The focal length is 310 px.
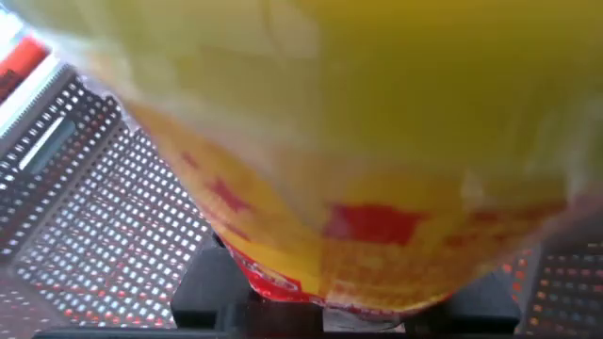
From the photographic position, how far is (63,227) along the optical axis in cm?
33.7

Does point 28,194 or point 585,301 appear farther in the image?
point 28,194

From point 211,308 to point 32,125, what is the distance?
0.391m

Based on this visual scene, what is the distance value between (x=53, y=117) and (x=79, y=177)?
7.3cm

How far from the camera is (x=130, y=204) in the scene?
1.108ft

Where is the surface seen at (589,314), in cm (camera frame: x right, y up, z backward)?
(19.6, -9.6, -20.7)

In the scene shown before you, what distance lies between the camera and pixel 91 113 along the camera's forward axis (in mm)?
356

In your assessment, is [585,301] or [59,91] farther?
[59,91]

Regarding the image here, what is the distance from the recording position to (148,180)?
0.343m

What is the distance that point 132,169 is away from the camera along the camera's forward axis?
13.66 inches

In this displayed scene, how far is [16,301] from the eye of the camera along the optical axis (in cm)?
30.2

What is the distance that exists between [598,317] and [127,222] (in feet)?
1.338

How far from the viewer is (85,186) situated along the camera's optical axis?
1.144ft

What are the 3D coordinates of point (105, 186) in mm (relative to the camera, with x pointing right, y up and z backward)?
(-220, -15, -347)

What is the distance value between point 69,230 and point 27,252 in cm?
4.8

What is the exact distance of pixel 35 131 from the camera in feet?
1.106

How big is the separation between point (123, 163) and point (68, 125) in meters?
0.076

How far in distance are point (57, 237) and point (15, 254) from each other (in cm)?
4.4

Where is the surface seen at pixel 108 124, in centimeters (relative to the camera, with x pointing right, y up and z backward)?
(-22.7, 5.8, -36.3)

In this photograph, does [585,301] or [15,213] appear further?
[15,213]

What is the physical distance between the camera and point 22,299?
304 millimetres
